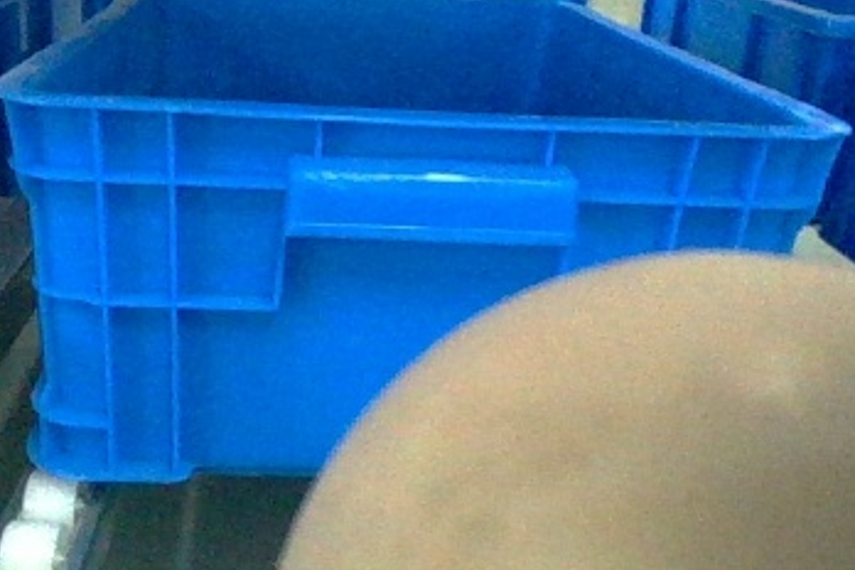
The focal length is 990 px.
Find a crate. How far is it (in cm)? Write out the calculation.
Location: (273, 205)
Endpoints: (36, 239), (819, 196)
Apparent size = √((819 - 36)² + (239 - 196)²) = 784 px
Actual size ≈ 29.8 cm
Distance = focal length × actual size / apparent size = 990 × 29.8 / 784 = 37.6 cm
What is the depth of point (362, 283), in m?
0.380
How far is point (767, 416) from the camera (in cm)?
6.8
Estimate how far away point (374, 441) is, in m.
0.084
